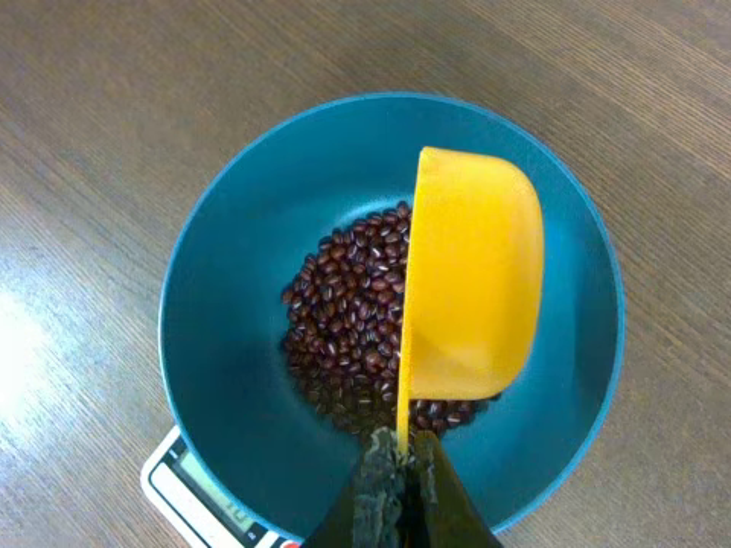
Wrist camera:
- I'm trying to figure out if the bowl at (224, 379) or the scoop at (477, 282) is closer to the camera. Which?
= scoop
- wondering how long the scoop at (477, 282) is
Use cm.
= 5
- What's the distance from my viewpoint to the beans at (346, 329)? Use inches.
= 9
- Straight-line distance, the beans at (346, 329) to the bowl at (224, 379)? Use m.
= 0.06
